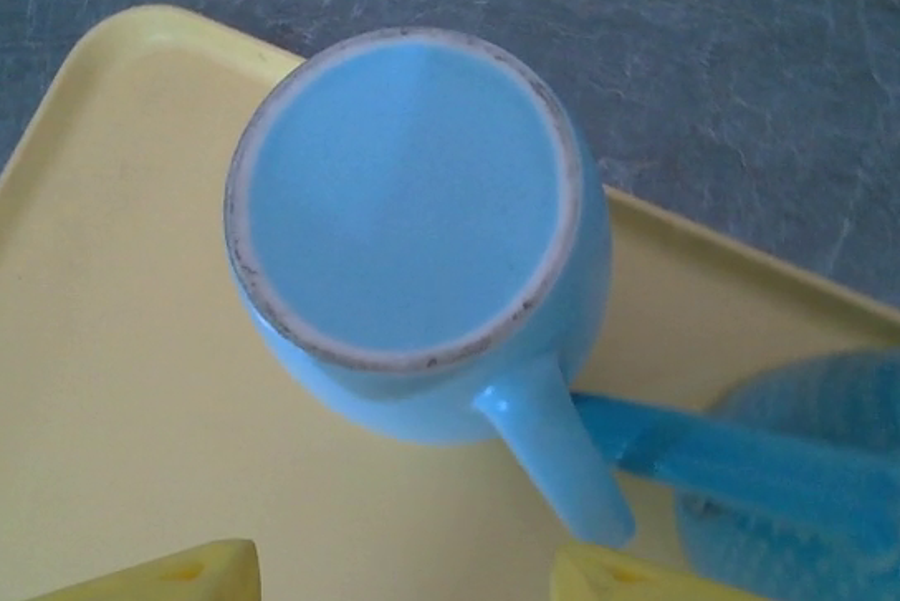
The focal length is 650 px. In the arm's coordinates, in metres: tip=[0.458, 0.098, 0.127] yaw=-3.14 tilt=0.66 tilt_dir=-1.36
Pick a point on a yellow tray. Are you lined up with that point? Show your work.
Yellow tray: at (86, 416)
Going straight down, the gripper lands at: (459, 510)
Gap right in the image: about -0.124 m
Gap up in the image: about 0.028 m
Image right, in the arm's axes = (cos(yaw), sin(yaw)) = (cos(-3.14), sin(-3.14)) = (-1.000, -0.002)
Image up, in the arm's axes = (-sin(yaw), cos(yaw)) = (0.002, -1.000)
Move = gap right * image right + gap up * image up = -0.124 * (-1.000, -0.002) + 0.028 * (0.002, -1.000) = (0.124, -0.028) m
Goal = tip + move = (0.458, 0.098) + (0.124, -0.028) = (0.582, 0.070) m
Distance to move = sqrt(0.124^2 + (-0.028)^2) = 0.127 m
Lined up (within 0.02 m)? 0.127 >= 0.02, so no
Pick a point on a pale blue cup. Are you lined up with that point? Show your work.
Pale blue cup: at (417, 229)
Going straight down, the gripper lands at: (459, 510)
Gap right in the image: about 0.002 m
Gap up in the image: about 0.051 m
Image right, in the arm's axes = (cos(yaw), sin(yaw)) = (cos(-3.14), sin(-3.14)) = (-1.000, -0.002)
Image up, in the arm's axes = (-sin(yaw), cos(yaw)) = (0.002, -1.000)
Move = gap right * image right + gap up * image up = 0.002 * (-1.000, -0.002) + 0.051 * (0.002, -1.000) = (-0.002, -0.051) m
Goal = tip + move = (0.458, 0.098) + (-0.002, -0.051) = (0.456, 0.047) m
Distance to move = sqrt((-0.002)^2 + (-0.051)^2) = 0.051 m
Lined up (within 0.02 m)? 0.051 >= 0.02, so no
